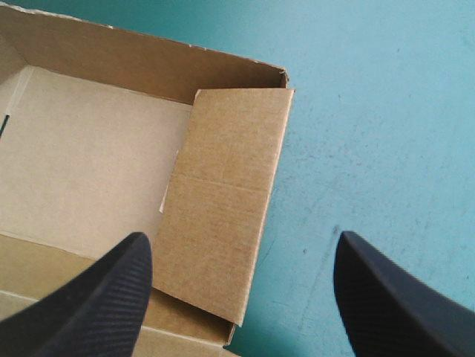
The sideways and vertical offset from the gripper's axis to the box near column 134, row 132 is 10.8 cm left and 3.3 cm down.
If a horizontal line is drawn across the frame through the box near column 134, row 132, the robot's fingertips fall below it.
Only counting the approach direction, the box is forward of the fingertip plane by 26.1 cm.
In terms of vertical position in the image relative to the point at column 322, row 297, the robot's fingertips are further up.
